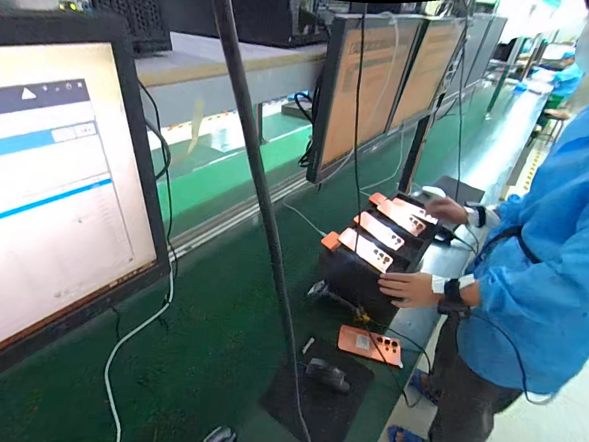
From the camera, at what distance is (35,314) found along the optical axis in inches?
12.66

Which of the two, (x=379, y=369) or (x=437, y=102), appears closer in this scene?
(x=379, y=369)

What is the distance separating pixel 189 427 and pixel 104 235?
43.9 centimetres

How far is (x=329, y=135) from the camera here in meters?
0.621

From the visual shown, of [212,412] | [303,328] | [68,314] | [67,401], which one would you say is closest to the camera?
[68,314]

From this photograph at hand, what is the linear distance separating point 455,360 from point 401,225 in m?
0.575

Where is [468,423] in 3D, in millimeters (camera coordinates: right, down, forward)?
(623, 723, 1085)

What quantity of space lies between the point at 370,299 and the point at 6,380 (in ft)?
2.504

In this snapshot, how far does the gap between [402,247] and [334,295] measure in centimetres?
26.6

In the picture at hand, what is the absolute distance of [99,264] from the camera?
1.154ft

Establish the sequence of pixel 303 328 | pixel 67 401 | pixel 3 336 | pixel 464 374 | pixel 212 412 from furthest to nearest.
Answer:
1. pixel 464 374
2. pixel 303 328
3. pixel 212 412
4. pixel 67 401
5. pixel 3 336

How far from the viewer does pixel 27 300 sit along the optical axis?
0.312 metres

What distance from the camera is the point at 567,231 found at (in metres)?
0.616

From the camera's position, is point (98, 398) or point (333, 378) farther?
point (333, 378)

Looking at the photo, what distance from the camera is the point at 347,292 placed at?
2.978ft

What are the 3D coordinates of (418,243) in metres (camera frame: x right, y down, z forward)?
(0.385, 0.068, 0.945)

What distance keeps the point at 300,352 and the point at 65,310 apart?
22.91 inches

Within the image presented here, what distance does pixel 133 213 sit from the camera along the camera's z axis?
0.350 meters

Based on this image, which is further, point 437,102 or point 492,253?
point 437,102

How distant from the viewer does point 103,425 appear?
461mm

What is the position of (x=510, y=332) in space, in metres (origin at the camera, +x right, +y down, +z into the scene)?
(0.508, 0.262, 0.716)

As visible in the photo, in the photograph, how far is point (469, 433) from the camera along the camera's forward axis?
1.091 meters

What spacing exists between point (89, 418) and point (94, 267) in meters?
0.282
